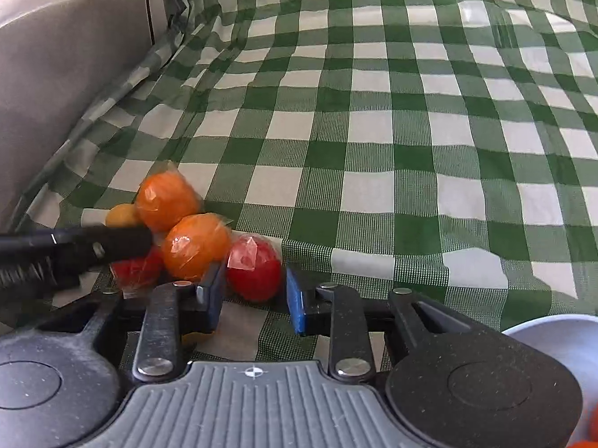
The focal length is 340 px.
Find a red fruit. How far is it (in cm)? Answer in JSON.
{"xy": [254, 275], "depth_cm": 15.1}
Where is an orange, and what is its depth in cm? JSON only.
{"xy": [199, 241], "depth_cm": 17.2}
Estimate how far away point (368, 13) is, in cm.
32.4
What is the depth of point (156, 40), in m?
0.37
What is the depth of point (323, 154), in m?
0.23
